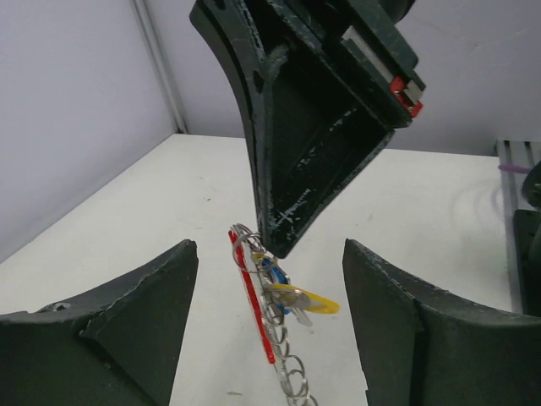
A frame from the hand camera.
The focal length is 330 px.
depth of pixel (x=433, y=44)
Use mm. Return JSON.
Answer: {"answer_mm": 540}
I wonder if pixel (x=313, y=161) is further away from the camera than pixel (x=135, y=120). Return JSON.
Answer: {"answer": false}
In this picture, how far from the camera is pixel (x=353, y=18)? Use mm. Return JSON.
Answer: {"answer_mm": 126}
Which is farther out, pixel (x=376, y=289) or pixel (x=165, y=94)? Return JSON.
Answer: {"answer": "pixel (x=165, y=94)"}
Looking at this photo, what's the depth of pixel (x=227, y=342)? Use mm. Return JSON.
Answer: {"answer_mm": 360}
Give an estimate of the distance between pixel (x=313, y=161) and pixel (x=353, y=18). Use mm. Return JSON.
Answer: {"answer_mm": 60}
Pixel (x=227, y=342) is how far from pixel (x=135, y=120)? Use mm. Return JSON.
Answer: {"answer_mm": 591}
how far between pixel (x=165, y=94) and pixel (x=433, y=44)
Use mm. Return JSON.
Answer: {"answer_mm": 603}
